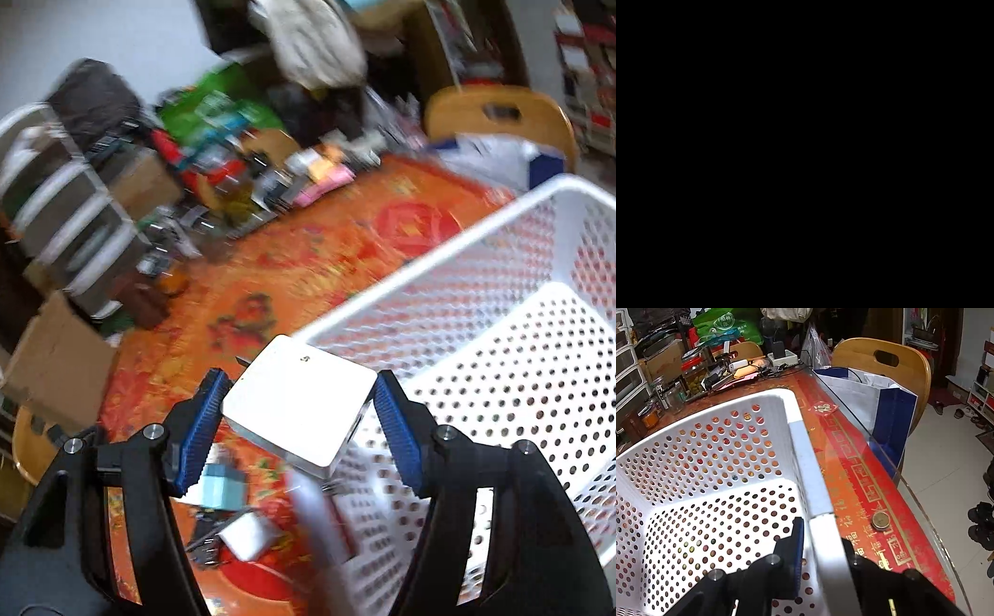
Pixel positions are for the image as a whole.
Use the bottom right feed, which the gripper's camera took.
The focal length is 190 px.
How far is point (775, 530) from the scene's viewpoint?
0.637 ft

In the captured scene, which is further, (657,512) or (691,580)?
(657,512)

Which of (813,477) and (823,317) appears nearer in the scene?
(813,477)

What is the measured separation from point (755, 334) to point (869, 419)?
925 mm

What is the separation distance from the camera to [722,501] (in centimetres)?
23.3

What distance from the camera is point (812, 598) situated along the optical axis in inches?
5.38

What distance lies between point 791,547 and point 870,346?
0.676 meters

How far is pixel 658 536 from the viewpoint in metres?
0.202

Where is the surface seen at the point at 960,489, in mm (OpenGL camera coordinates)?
(1152, -181, -1006)

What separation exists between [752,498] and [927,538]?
0.222 meters

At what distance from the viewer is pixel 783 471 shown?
0.236 meters

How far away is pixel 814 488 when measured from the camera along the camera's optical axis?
0.084 m

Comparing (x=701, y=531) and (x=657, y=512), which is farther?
(x=657, y=512)

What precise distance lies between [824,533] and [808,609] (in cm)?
11.9

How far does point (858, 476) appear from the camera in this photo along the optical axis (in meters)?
0.249

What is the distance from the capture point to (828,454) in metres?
0.286

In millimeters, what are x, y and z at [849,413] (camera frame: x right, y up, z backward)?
(91, 99, -361)
